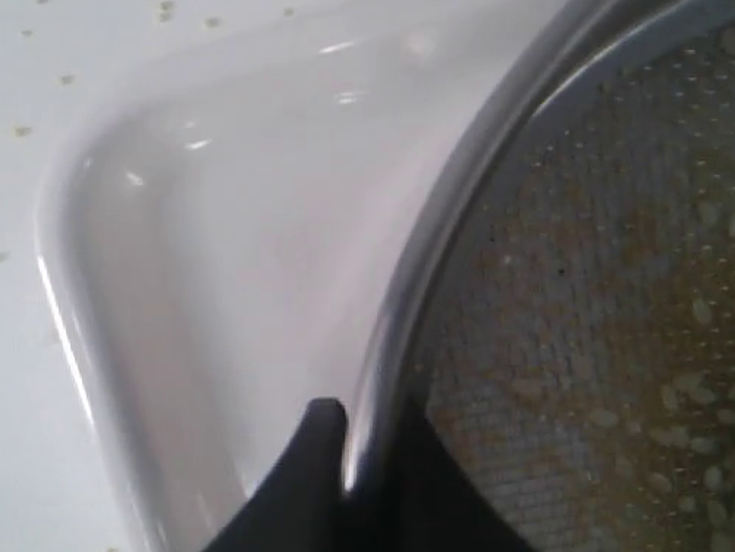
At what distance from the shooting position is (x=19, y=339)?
141mm

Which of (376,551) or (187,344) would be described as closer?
(376,551)

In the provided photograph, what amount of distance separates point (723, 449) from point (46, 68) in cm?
14.4

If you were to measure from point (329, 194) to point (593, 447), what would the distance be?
0.07 m

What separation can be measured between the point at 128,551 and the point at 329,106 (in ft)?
0.31

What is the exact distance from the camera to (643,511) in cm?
13.4

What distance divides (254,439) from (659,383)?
77mm

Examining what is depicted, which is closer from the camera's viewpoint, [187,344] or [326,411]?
[326,411]

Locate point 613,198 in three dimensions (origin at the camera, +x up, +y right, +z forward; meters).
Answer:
(0.014, 0.044, 0.130)

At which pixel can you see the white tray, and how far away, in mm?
(223,234), 138 mm

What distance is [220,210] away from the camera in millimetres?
137

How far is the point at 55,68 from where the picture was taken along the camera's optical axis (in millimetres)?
135

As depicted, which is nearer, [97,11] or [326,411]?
[326,411]

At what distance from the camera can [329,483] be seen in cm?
8.9

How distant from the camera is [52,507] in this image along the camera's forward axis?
143 millimetres

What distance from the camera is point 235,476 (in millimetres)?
143

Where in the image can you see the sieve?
(471, 160)

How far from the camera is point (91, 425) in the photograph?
14.2 cm

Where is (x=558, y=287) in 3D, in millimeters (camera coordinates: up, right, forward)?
(-2, 34, 130)
